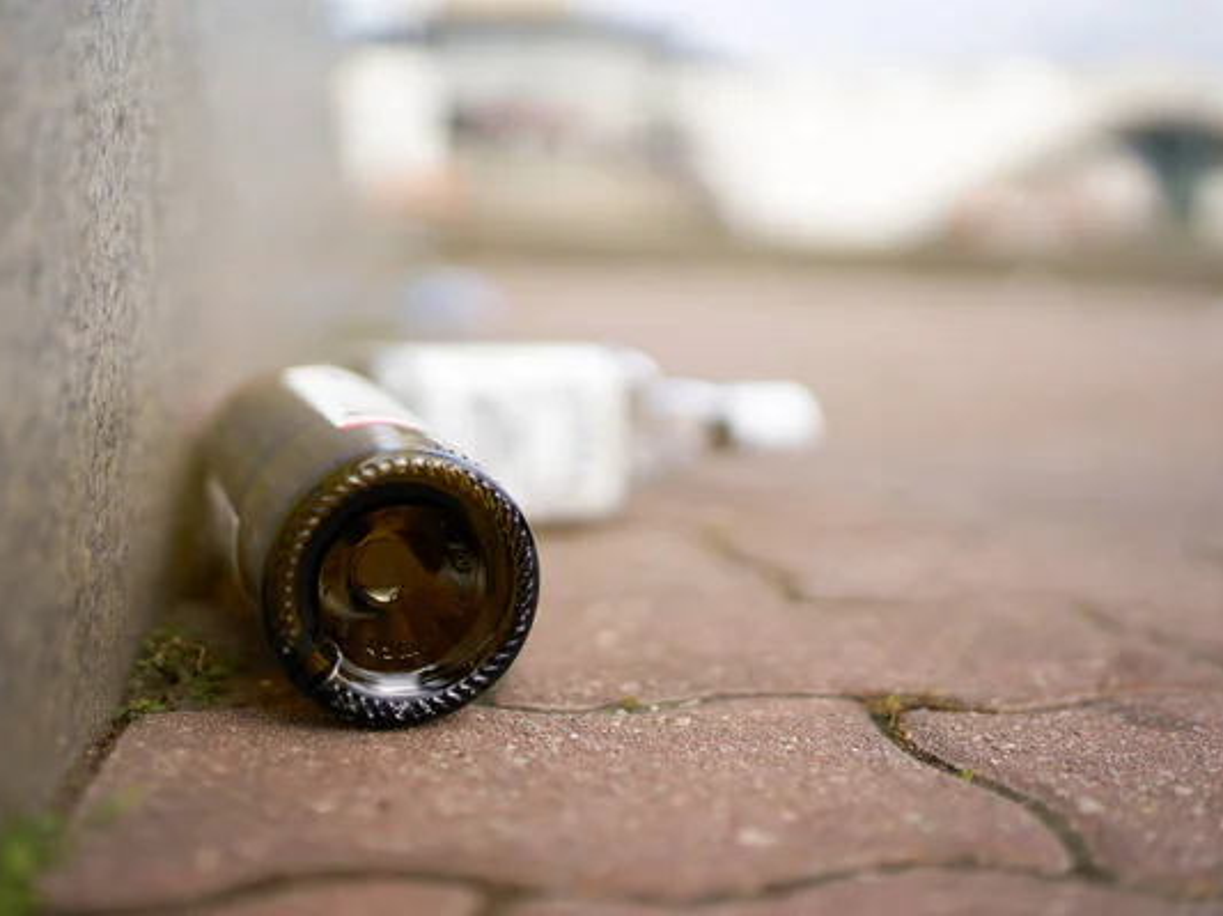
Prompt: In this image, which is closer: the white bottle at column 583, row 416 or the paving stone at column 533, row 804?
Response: the paving stone

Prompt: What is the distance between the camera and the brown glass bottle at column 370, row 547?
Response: 60.6 centimetres

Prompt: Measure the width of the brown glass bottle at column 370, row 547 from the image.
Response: 7.6 centimetres

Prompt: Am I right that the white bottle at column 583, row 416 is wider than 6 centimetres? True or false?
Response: true

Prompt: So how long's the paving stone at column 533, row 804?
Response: 24.7 centimetres

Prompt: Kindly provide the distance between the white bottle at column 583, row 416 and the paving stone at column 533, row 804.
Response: 32.8 centimetres

